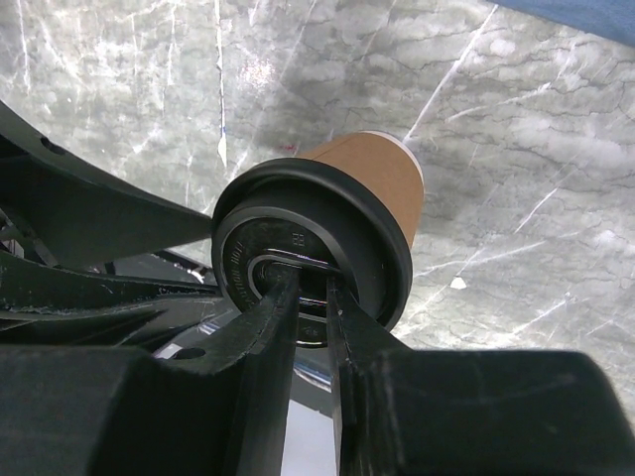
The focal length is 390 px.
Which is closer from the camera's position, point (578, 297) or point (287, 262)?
point (287, 262)

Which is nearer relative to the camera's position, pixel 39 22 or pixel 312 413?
pixel 39 22

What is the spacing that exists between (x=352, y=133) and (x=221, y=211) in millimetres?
90

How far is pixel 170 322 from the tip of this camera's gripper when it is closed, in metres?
0.064

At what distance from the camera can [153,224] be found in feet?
0.605

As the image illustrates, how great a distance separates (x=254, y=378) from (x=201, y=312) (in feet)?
0.377

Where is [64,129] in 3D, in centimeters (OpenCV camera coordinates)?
(-22.2, -9.1, 33.0)

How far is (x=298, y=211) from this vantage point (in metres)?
0.133

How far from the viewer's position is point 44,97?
32.0 cm

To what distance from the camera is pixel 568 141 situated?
0.179 metres

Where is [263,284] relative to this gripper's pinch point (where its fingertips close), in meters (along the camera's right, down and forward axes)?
(-0.020, 0.001, 0.011)

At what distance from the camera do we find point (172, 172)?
30.0 centimetres

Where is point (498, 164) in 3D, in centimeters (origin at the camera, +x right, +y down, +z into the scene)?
(8.8, -3.7, 19.7)

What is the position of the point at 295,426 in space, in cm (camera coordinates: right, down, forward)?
(-3.2, 20.3, 41.3)

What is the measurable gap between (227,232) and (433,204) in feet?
0.408

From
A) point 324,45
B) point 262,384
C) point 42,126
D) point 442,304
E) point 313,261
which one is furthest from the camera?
point 42,126

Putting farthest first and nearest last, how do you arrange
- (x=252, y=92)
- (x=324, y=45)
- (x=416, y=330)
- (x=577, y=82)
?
(x=416, y=330) > (x=252, y=92) > (x=324, y=45) > (x=577, y=82)

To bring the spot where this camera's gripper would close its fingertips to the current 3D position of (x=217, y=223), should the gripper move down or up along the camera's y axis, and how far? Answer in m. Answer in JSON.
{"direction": "up", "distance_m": 0.024}

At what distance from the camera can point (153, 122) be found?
0.927 ft

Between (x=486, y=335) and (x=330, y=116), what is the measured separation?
17.1cm

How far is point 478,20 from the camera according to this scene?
0.170 metres

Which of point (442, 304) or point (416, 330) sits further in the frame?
point (416, 330)

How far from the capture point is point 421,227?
234mm

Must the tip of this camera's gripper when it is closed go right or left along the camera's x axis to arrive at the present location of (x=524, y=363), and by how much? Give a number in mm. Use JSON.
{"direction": "right", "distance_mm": 22}

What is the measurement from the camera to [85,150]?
33.2 centimetres

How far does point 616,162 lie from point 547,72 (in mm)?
52

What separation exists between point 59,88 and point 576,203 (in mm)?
370
